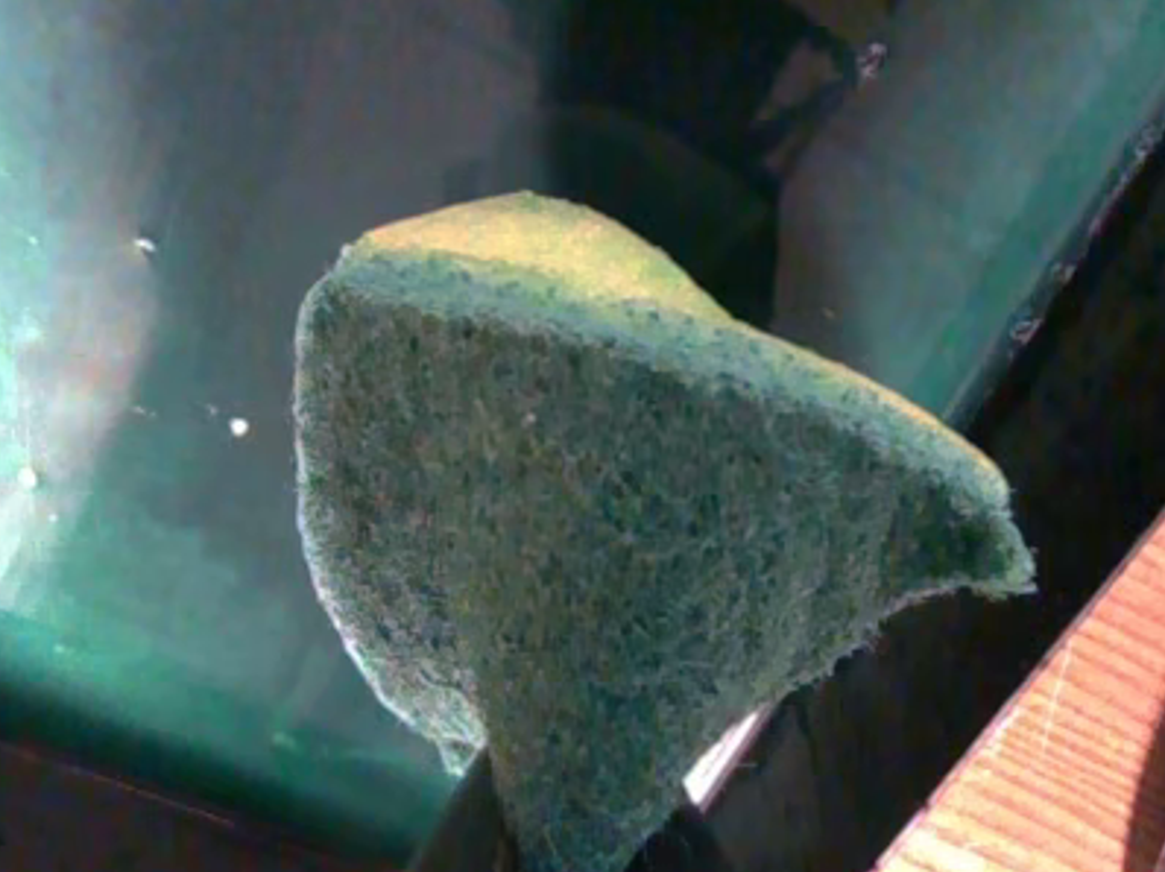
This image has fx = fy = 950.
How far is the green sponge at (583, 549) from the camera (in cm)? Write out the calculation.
Physical span ≈ 4.9 cm
Opposite edges: (320, 282), (745, 714)
Apparent span = √((745 − 320)² + (714 − 282)²) = 606 px
Distance from the camera = focal length × physical span / apparent span = 950 × 4.9 / 606 = 7.7 cm
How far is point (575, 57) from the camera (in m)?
0.131
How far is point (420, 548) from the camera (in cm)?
8.2
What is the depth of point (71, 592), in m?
0.171
